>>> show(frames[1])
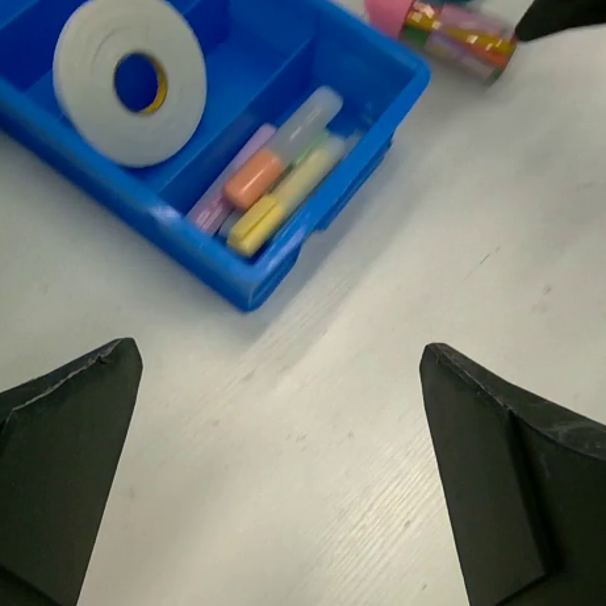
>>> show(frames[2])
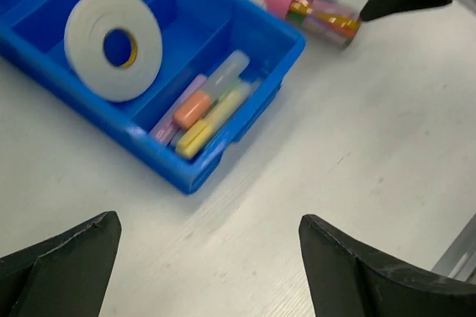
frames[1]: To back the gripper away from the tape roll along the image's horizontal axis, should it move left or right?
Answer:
right
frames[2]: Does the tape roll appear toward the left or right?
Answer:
left
